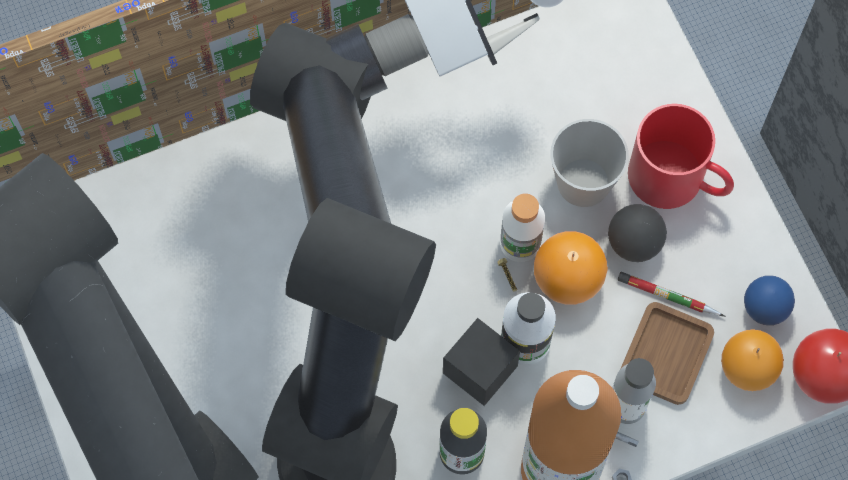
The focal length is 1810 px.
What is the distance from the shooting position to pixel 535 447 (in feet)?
5.996

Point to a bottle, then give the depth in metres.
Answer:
(571,428), 1.745 metres

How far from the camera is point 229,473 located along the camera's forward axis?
6.083 feet

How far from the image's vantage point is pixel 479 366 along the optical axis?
77.98 inches

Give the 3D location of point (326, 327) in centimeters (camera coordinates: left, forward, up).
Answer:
(9.1, 168.0, -8.1)

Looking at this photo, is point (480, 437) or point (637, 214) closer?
point (480, 437)

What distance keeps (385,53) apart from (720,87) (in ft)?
4.055

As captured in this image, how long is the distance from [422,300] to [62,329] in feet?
2.304

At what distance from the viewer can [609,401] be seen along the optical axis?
1761mm

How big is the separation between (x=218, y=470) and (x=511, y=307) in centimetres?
36.6

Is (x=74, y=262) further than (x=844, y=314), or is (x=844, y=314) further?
(x=844, y=314)

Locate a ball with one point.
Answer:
(637,233)

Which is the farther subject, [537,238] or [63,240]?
[537,238]

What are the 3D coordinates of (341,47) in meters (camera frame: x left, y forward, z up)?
(0.088, 1.922, 0.205)

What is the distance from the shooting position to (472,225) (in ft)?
6.907

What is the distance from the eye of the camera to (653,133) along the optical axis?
2.111 meters

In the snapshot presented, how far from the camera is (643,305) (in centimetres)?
207.0

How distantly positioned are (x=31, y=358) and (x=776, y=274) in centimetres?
85.8

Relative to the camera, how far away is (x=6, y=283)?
1412mm
